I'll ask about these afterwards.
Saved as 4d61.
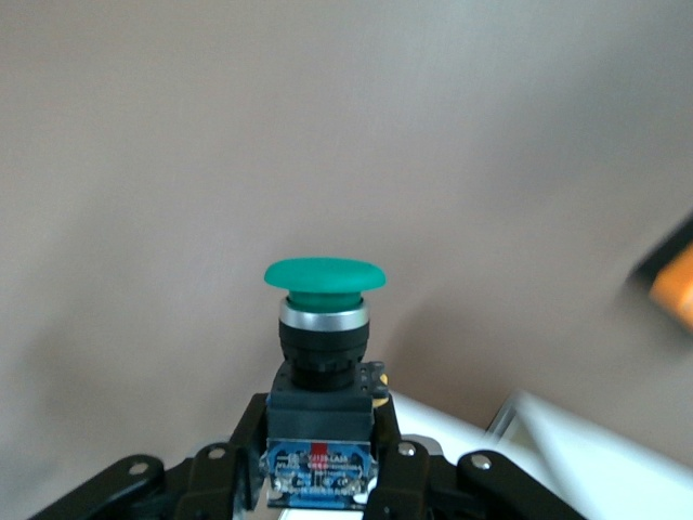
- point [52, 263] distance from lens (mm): 384
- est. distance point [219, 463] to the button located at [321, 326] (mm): 46
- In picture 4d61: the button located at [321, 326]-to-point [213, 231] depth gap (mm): 236
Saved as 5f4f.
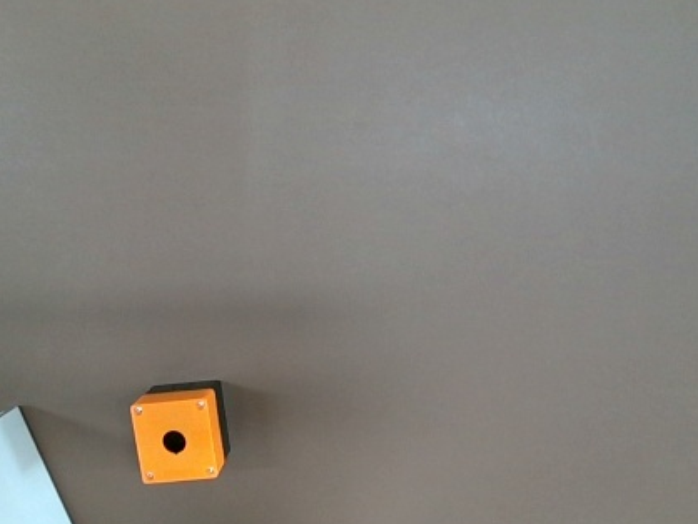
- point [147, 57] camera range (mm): 614
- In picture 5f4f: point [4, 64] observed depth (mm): 618
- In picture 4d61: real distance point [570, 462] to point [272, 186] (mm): 308
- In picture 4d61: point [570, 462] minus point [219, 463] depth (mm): 187
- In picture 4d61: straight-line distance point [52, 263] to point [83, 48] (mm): 191
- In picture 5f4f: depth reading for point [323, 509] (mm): 655
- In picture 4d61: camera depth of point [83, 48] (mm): 336
